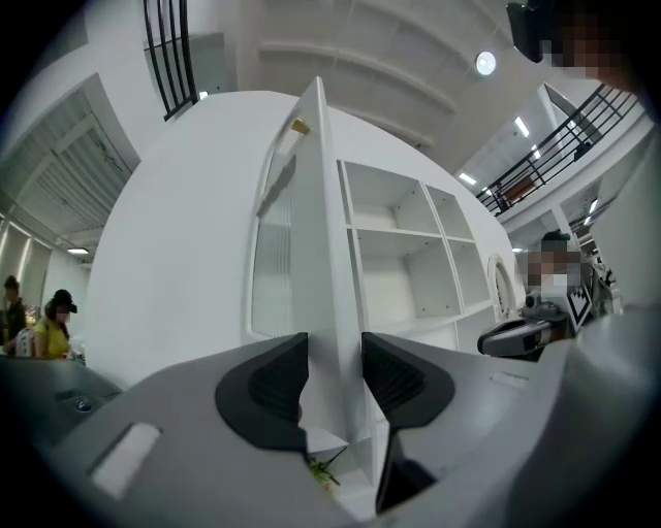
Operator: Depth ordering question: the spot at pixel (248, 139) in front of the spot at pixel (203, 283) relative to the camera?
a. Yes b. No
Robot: b
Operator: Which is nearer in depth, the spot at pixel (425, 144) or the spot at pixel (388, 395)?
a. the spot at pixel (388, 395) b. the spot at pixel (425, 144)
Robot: a
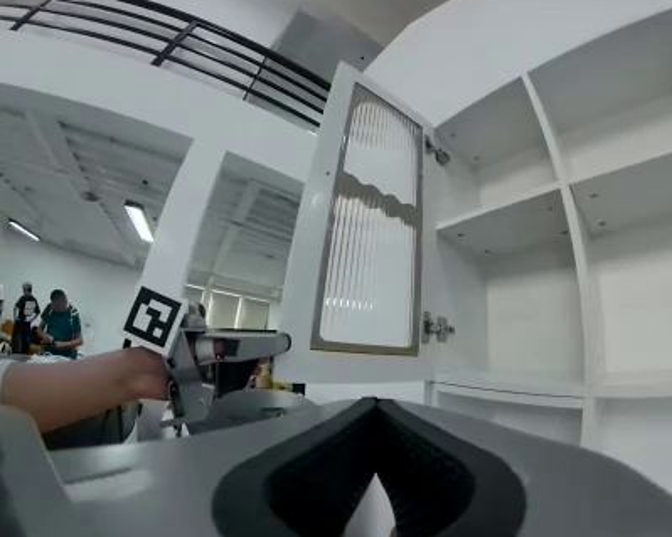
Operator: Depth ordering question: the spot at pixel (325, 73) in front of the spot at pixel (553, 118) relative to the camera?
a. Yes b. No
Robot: b
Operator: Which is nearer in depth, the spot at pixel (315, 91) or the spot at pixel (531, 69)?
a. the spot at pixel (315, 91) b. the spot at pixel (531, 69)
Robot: b
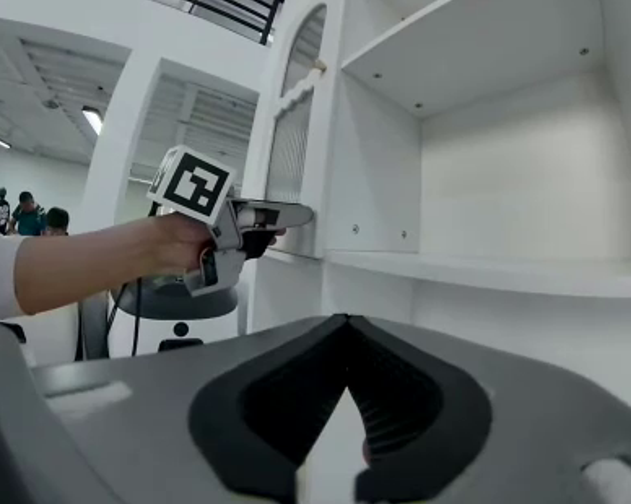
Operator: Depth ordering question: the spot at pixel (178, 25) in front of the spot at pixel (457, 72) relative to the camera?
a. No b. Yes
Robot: a
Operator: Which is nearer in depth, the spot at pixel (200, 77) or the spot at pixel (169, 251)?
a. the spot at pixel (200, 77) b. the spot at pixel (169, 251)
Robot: b
